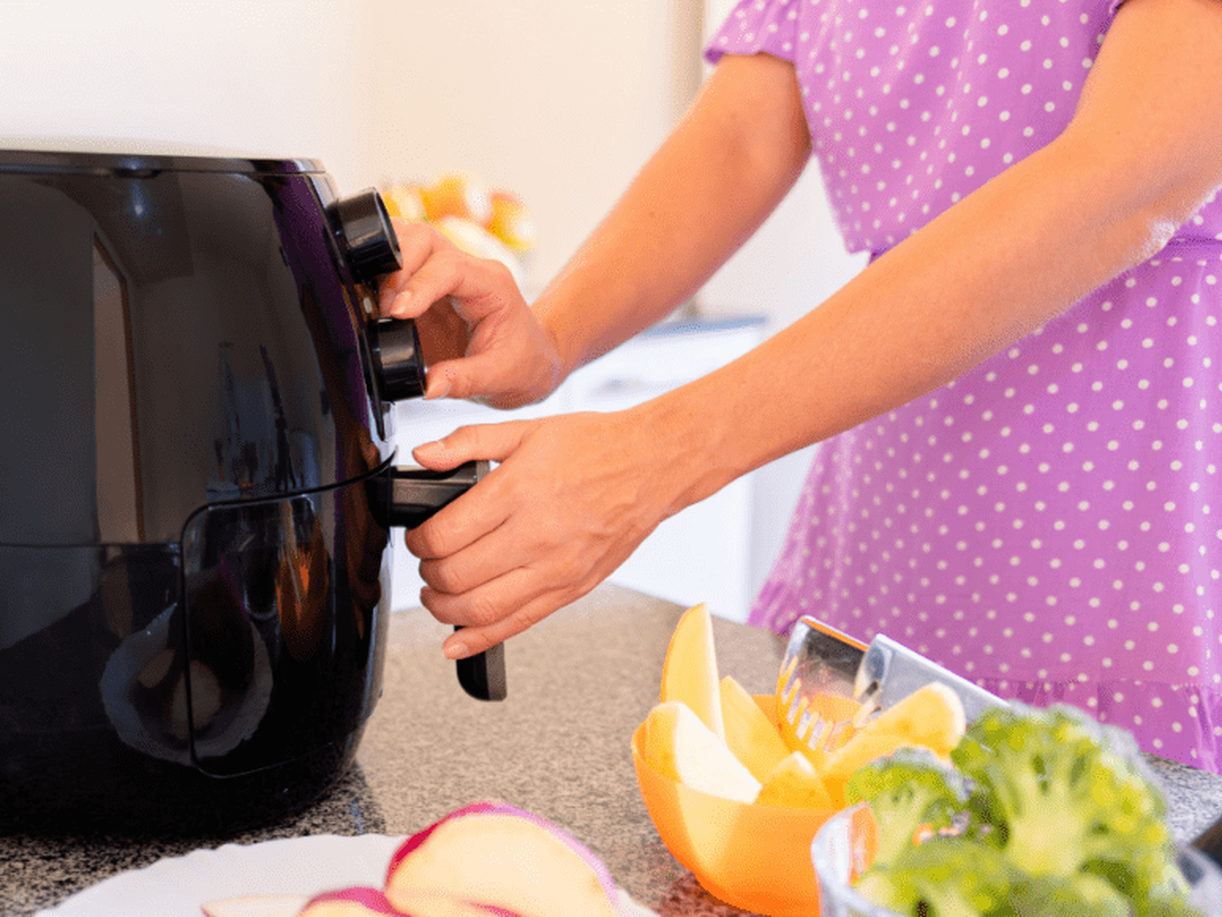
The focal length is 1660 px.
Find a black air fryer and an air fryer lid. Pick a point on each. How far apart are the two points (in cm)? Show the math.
Black air fryer: pixel (111, 481), depth ≈ 76.0 cm
Air fryer lid: pixel (78, 157), depth ≈ 77.0 cm
Gap across the image ≈ 15.2 cm
Depth gap = 77.0 - 76.0 = 1.0 cm
Straight-line distance = sqrt(gap across the image^2 + depth gap^2) = sqrt(15.2^2 + 1.0^2) = 15.2 cm
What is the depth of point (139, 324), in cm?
76.1
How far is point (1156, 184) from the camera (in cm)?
97.7
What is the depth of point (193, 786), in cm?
82.1
